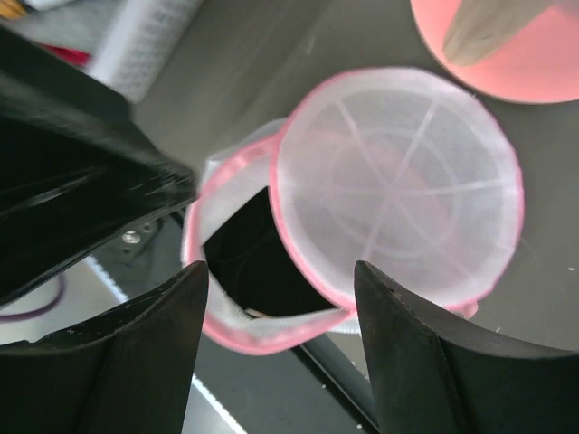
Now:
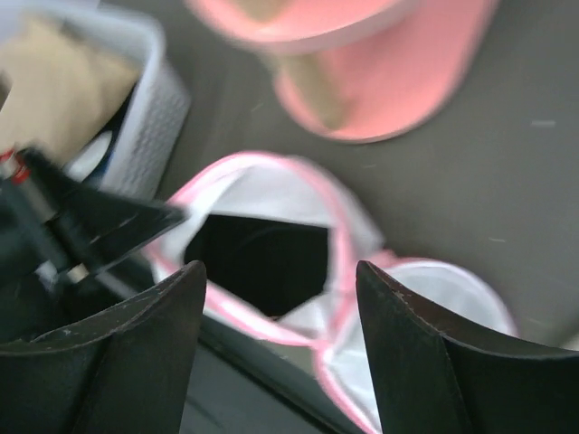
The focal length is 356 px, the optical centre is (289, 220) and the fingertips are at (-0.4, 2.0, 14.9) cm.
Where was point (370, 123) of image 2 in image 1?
[501, 76]
